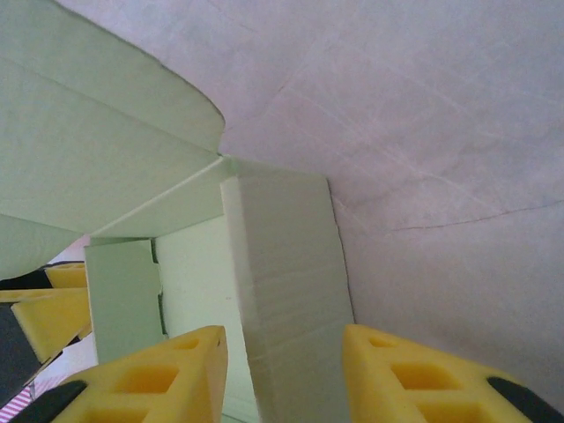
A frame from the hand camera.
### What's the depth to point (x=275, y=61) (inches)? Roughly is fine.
5 in.

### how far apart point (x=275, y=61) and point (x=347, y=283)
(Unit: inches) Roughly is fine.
4 in.

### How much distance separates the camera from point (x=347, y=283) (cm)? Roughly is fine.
12 cm.

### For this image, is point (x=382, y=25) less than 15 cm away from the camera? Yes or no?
Yes.

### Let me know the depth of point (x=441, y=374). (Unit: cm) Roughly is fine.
7 cm.

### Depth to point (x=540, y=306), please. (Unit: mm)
79 mm.

